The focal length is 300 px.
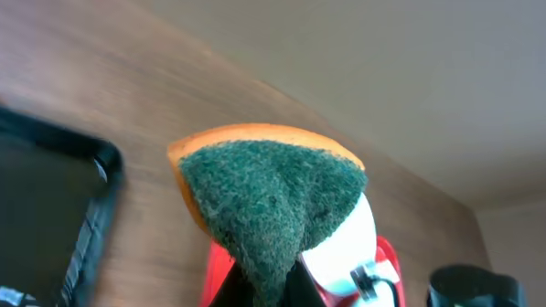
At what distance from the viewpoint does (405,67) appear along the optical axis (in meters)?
0.498

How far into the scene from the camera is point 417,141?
0.688 meters

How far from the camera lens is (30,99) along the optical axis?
0.927 feet

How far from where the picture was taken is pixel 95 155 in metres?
0.286

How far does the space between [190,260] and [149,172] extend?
0.109 meters

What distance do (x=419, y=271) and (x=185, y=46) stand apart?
2.087 feet

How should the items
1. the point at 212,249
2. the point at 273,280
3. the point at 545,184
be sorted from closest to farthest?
the point at 273,280 → the point at 212,249 → the point at 545,184

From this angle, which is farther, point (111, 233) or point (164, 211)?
point (164, 211)

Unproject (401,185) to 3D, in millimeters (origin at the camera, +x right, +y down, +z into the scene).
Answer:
(312, 79, 723)

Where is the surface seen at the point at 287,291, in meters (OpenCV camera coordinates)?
(0.003, 0.032, 0.068)

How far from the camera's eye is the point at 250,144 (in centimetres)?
8.2

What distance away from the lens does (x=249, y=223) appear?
3.02 inches

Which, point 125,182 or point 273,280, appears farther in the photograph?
point 125,182

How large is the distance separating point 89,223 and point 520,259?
3.893 ft

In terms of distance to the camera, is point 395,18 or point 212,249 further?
point 395,18

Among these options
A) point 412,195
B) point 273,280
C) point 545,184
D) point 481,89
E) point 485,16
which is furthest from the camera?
point 545,184

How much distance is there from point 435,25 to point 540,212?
883 mm

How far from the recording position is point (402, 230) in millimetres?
651

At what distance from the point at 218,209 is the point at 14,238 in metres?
0.258

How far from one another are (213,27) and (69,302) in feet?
1.245

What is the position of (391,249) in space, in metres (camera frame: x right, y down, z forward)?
(0.228, 0.185, 0.566)

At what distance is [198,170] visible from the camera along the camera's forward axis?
0.080 m

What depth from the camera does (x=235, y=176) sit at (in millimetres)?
79
